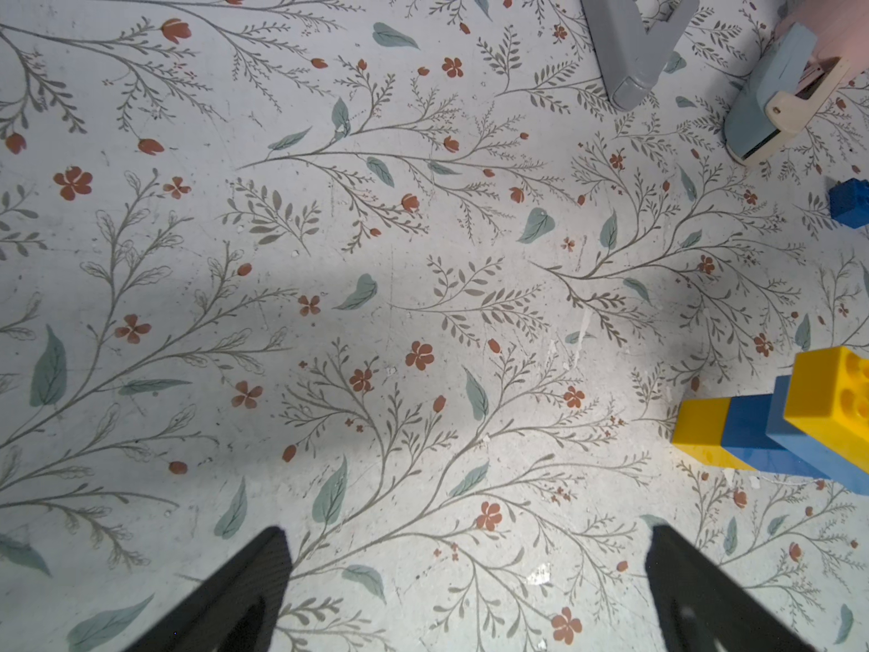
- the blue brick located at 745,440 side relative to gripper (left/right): Right.
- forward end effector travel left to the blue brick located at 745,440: 10 centimetres.
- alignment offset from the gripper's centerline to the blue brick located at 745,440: Right 16 centimetres; down 6 centimetres.
